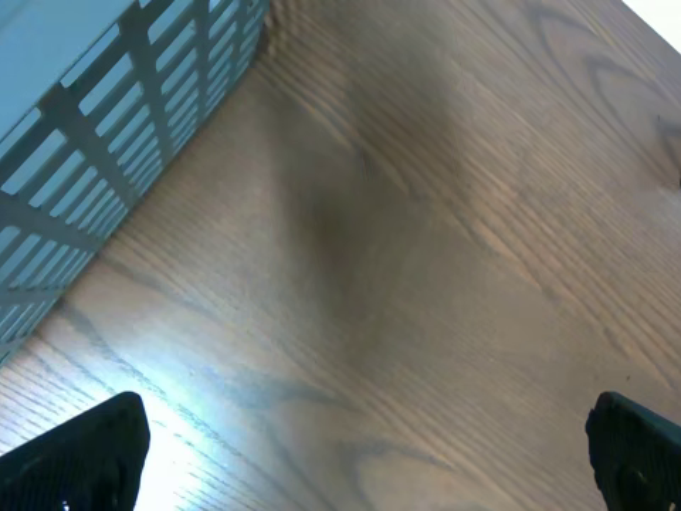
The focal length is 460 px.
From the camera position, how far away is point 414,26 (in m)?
0.441

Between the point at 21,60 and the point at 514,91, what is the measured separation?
42.8 cm

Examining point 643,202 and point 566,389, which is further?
point 643,202

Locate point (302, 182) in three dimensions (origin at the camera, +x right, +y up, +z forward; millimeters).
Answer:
(-32, 63, 397)

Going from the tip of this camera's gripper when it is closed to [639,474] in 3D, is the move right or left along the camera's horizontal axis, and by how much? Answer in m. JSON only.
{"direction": "right", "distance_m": 0.048}

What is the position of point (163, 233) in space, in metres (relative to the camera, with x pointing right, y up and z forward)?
(-0.138, 0.017, 0.369)

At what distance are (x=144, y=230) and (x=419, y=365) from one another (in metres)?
0.251

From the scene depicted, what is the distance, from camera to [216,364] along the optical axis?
0.364m

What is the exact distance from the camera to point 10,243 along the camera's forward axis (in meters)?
0.194

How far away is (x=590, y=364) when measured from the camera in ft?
1.418

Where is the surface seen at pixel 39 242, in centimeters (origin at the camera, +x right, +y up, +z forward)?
(-14.1, 0.6, 22.2)

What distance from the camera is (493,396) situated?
408 millimetres

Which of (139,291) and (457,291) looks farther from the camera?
(457,291)

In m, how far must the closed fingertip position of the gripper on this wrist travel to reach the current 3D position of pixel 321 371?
0.292

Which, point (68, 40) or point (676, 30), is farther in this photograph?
point (676, 30)

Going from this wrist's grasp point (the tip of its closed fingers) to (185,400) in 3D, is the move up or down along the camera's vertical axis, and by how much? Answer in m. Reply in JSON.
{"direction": "down", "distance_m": 0.077}

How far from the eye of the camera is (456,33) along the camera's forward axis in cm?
45.0

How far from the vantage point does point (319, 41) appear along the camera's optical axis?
0.418 meters

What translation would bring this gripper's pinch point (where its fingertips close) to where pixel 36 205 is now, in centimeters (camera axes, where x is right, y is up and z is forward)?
(-12.8, 5.4, 9.7)

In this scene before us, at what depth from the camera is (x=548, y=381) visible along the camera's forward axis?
1.380 feet

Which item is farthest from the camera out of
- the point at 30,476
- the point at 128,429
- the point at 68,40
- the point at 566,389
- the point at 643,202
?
the point at 643,202

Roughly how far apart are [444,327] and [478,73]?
0.252m

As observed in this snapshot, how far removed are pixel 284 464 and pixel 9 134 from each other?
1.008ft

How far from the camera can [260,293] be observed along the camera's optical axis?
14.89 inches

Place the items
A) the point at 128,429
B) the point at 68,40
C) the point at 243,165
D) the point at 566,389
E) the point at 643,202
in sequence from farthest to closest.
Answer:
the point at 643,202 > the point at 566,389 > the point at 243,165 > the point at 68,40 > the point at 128,429

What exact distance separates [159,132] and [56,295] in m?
0.138

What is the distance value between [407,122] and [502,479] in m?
0.333
